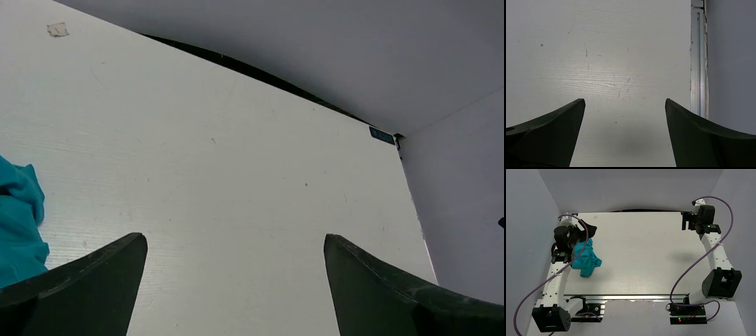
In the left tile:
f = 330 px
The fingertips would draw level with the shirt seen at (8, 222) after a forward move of 103 mm.
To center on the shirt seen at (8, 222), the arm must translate left.
